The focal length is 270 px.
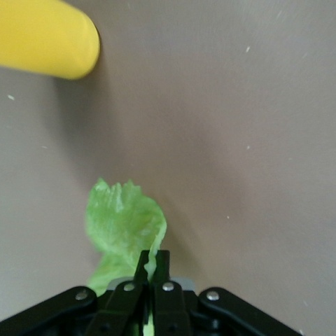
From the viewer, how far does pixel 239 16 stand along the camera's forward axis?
16.1 centimetres

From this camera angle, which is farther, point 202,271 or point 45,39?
point 202,271

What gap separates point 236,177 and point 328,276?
8.5 centimetres

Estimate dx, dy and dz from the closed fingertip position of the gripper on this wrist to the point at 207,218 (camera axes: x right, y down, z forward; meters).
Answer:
(0.034, -0.025, 0.025)

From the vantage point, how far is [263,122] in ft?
0.545

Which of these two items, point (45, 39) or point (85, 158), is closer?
point (45, 39)

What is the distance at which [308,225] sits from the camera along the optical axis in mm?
167

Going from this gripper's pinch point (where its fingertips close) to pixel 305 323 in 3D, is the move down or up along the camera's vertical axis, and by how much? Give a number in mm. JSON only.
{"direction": "down", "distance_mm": 44}

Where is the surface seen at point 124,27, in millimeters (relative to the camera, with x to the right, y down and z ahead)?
(-30, -97, 187)

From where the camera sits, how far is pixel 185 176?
0.623ft

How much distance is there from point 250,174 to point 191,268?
0.274 feet

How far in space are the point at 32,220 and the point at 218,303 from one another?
0.204 meters

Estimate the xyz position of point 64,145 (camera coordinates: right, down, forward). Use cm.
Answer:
(-8.4, -1.8, 22.2)

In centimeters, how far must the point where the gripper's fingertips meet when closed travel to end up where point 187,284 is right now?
2.7

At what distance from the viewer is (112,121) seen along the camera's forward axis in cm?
20.3

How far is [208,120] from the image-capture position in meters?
0.178

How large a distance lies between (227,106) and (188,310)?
4.71 inches

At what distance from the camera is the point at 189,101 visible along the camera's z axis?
18.0 centimetres

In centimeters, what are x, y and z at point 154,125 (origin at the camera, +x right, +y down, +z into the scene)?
(-1.0, -3.0, 19.1)

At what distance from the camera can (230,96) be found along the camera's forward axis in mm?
170

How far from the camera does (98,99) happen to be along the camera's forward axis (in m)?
0.204

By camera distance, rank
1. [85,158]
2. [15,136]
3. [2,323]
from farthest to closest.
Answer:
1. [15,136]
2. [85,158]
3. [2,323]

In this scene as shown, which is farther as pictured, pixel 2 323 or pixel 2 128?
pixel 2 128

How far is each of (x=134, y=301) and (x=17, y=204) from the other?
0.633ft

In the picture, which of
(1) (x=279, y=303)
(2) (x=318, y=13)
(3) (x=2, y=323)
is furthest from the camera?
(1) (x=279, y=303)

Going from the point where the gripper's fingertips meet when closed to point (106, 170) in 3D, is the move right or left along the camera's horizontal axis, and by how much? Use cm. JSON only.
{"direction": "left", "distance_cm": 4.1}

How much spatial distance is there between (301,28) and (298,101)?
40mm
